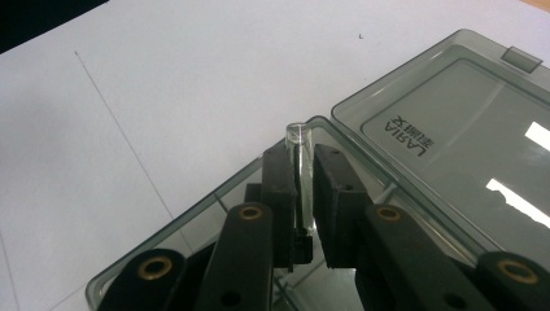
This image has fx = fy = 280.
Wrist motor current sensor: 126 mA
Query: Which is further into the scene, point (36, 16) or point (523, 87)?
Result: It would be point (36, 16).
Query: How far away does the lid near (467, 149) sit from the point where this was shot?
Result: Estimated at 166mm.
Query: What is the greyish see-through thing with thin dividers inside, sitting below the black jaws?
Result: A clear plastic compartment box
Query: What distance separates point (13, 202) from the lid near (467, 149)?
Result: Around 289mm, point to point.
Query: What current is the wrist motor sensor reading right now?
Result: The wrist motor current sensor reads 126 mA.
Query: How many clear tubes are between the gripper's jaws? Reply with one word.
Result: One
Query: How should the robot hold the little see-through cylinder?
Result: Grip it gently and keep it steady so it doesn't crack or slip out.
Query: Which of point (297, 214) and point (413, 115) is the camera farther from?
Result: Point (413, 115) is more distant.
